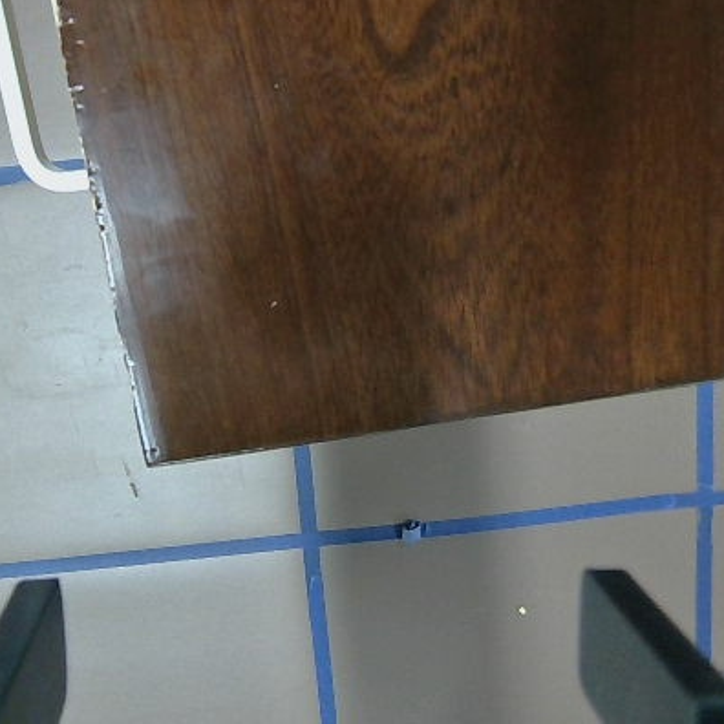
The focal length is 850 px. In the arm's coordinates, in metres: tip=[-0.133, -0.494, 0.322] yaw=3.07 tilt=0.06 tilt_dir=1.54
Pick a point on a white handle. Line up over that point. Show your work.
White handle: pixel (44, 174)
Spot straight below the gripper: (289, 406)
Offset right in the image ≈ -0.088 m
Offset up in the image ≈ 0.074 m
Image right, in the arm's axes = (cos(yaw), sin(yaw)) = (cos(3.07), sin(3.07)) = (-0.997, 0.072)
Image up, in the arm's axes = (-sin(yaw), cos(yaw)) = (-0.072, -0.997)
Move = offset right · image right + offset up · image up = -0.088 · (-0.997, 0.072) + 0.074 · (-0.072, -0.997) = (0.082, -0.080) m
Target = tip + move = (-0.133, -0.494) + (0.082, -0.080) = (-0.051, -0.574) m
Length of the move = √(0.082² + (-0.080)²) = 0.115 m
Already lined up (within 0.02 m)? 0.115 ≥ 0.02, so no
